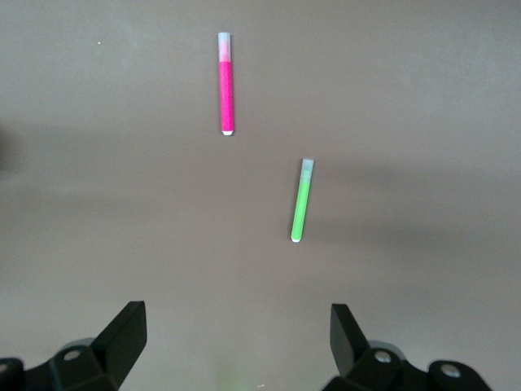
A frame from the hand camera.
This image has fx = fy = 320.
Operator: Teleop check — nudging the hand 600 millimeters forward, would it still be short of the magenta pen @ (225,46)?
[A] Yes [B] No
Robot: [B] No
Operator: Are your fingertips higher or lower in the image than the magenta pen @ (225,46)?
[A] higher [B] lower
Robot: [B] lower
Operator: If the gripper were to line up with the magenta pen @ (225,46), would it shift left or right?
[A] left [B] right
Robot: [A] left
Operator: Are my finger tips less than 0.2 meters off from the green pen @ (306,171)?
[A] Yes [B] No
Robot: [B] No
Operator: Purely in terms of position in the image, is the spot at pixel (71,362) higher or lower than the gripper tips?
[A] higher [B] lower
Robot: [B] lower
